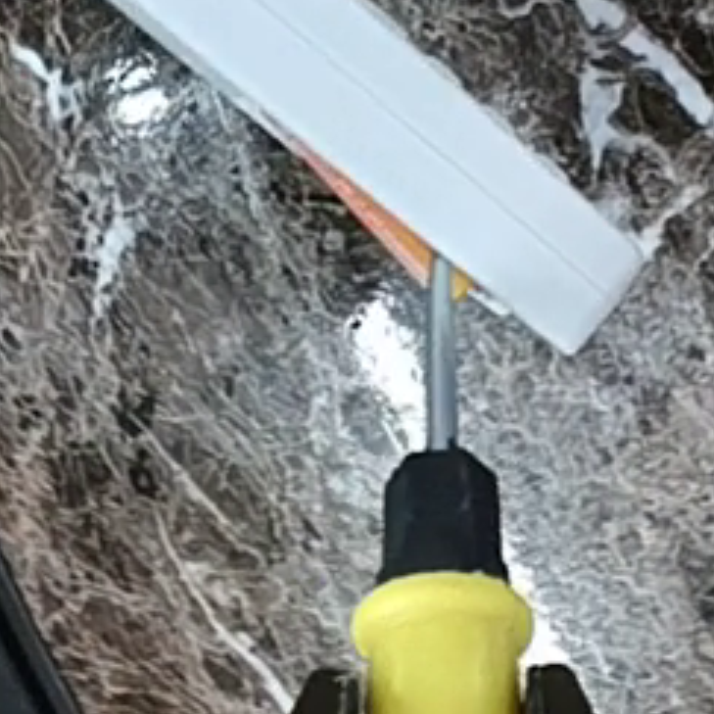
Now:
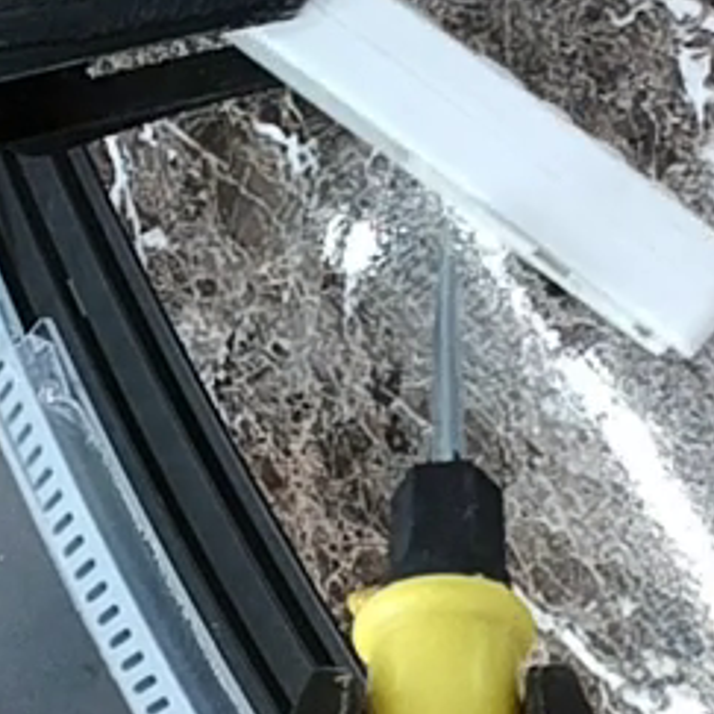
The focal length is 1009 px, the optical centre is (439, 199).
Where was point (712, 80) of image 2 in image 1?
[620, 118]
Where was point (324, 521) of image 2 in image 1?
[49, 552]
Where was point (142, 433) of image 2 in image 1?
out of view
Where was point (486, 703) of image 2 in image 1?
on the gripper
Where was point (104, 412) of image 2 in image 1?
out of view
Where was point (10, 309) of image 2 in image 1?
out of view
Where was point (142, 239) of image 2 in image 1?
out of view
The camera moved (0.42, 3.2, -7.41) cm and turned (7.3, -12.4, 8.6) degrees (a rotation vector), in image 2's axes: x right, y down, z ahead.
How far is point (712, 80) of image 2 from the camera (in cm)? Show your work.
Same point in image 1: (620, 118)
Lens distortion: too large to triangulate
Depth by eye: about 26.3 cm
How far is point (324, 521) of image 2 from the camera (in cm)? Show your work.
Same point in image 1: (49, 552)
Lens distortion: too large to triangulate
Depth by eye: about 32.5 cm
